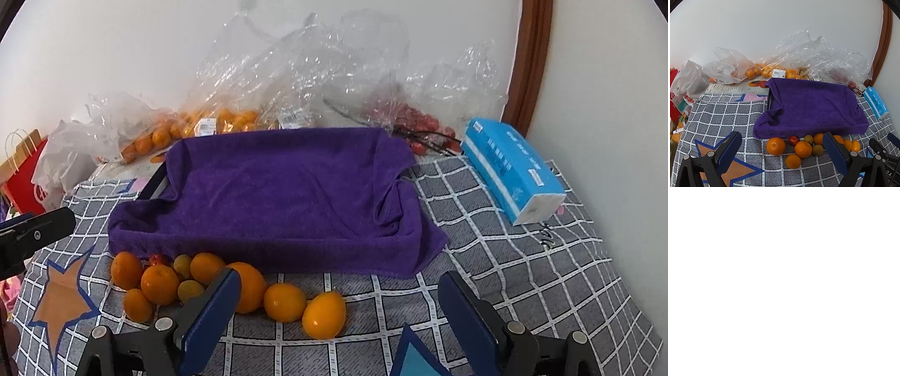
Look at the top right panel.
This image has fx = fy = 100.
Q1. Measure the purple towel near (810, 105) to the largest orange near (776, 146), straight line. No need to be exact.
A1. Close to 0.18m.

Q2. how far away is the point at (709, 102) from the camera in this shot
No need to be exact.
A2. Looks like 0.27m.

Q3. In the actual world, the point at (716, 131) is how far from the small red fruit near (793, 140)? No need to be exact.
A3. Close to 0.20m.

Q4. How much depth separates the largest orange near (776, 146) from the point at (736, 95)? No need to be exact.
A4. Approximately 0.14m.

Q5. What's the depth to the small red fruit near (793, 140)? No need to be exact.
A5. The camera is 0.21m from the small red fruit near (793, 140).

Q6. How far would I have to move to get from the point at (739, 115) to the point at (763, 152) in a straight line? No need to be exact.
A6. Roughly 0.13m in a straight line.

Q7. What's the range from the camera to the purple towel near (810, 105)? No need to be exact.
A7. About 0.32m.

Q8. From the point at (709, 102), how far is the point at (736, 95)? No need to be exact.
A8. They're about 0.11m apart.

